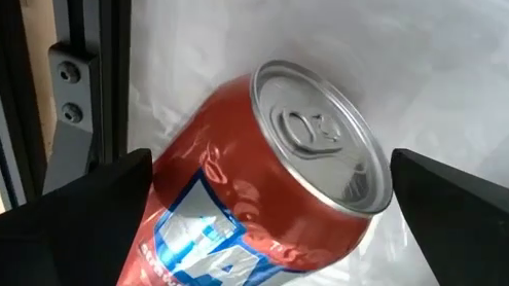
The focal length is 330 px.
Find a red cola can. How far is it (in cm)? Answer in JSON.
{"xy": [271, 188], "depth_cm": 8.2}
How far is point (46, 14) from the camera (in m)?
0.138
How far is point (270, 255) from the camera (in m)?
0.084
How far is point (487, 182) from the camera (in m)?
0.079
